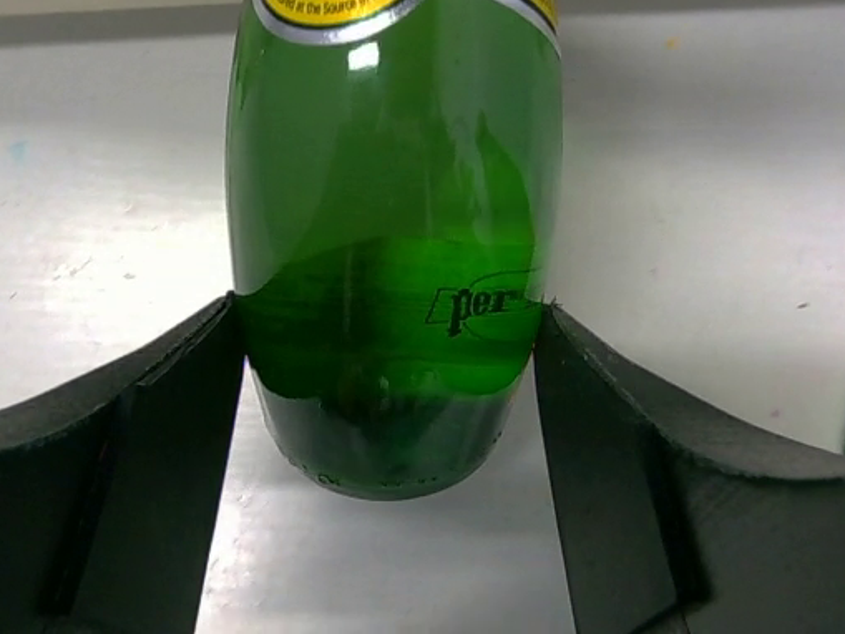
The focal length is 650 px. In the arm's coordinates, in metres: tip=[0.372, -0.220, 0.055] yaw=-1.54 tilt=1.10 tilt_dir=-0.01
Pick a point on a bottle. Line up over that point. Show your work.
Bottle: at (394, 126)
Going straight down, the gripper lands at: (393, 317)
Error right in the image ≈ -0.002 m
Error up in the image ≈ 0.025 m
Image right, in the arm's axes = (cos(yaw), sin(yaw)) = (cos(-1.54), sin(-1.54)) = (0.031, -1.000)
Image up, in the arm's axes = (-sin(yaw), cos(yaw)) = (1.000, 0.031)
Move = error right · image right + error up · image up = -0.002 · (0.031, -1.000) + 0.025 · (1.000, 0.031) = (0.025, 0.003) m
Target = tip + move = (0.372, -0.220) + (0.025, 0.003) = (0.397, -0.217) m
Distance to move = √(0.025² + 0.003²) = 0.025 m
Lined up to begin with (within 0.02 m)? 0.025 ≥ 0.02, so no
